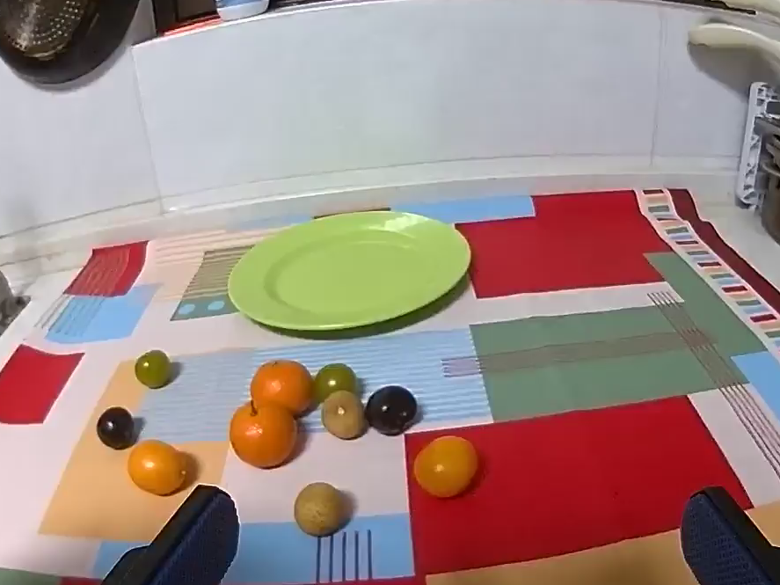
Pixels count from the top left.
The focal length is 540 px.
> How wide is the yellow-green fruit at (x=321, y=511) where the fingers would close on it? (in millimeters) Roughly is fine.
27 mm
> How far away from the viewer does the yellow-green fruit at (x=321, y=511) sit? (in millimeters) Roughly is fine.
249 mm
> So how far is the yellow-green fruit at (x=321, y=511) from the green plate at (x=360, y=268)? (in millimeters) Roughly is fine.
280 mm
